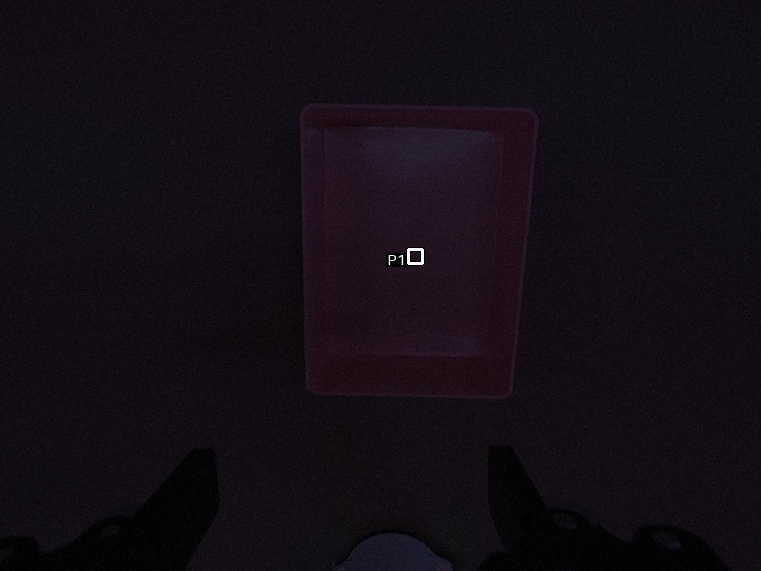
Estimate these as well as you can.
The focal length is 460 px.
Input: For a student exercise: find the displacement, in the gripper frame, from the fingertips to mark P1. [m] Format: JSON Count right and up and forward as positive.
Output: {"right_m": 0.057, "up_m": 0.049, "forward_m": 0.440}
